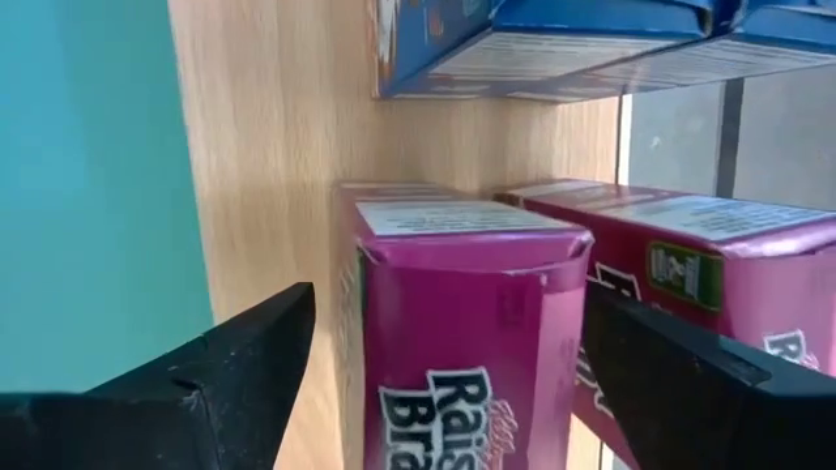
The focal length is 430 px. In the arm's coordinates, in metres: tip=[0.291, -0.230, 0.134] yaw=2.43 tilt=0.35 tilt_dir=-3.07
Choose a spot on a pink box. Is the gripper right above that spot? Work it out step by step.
Pink box: at (465, 325)
Spot straight below the gripper: (456, 306)
Error right in the picture ≈ -0.010 m, ignoring height (the point only appears right of the landing spot because of the viewpoint)
Error up in the picture ≈ 0.007 m, ignoring height (the point only appears below the landing spot because of the viewpoint)
Picture right, in the arm's axes = (cos(yaw), sin(yaw)) = (cos(2.43), sin(2.43)) = (-0.757, 0.653)
Picture up, in the arm's axes = (-sin(yaw), cos(yaw)) = (-0.653, -0.757)
Move = error right · picture right + error up · picture up = -0.010 · (-0.757, 0.653) + 0.007 · (-0.653, -0.757) = (0.003, -0.012) m
New position = tip + move = (0.291, -0.230) + (0.003, -0.012) = (0.294, -0.242) m
Distance to move = √(0.003² + (-0.012)²) = 0.012 m
Lined up (within 0.02 m)? 0.012 < 0.02, so yes
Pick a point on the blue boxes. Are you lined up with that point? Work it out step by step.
Blue boxes: at (574, 47)
Spot straight below the gripper: (456, 306)
Error right in the picture ≈ 0.014 m
Error up in the picture ≈ 0.059 m
Picture right, in the arm's axes = (cos(yaw), sin(yaw)) = (cos(2.43), sin(2.43)) = (-0.757, 0.653)
Picture up, in the arm's axes = (-sin(yaw), cos(yaw)) = (-0.653, -0.757)
Move = error right · picture right + error up · picture up = 0.014 · (-0.757, 0.653) + 0.059 · (-0.653, -0.757) = (-0.049, -0.036) m
New position = tip + move = (0.291, -0.230) + (-0.049, -0.036) = (0.242, -0.266) m
Distance to move = √((-0.049)² + (-0.036)²) = 0.061 m
Lined up (within 0.02 m)? 0.061 ≥ 0.02, so no
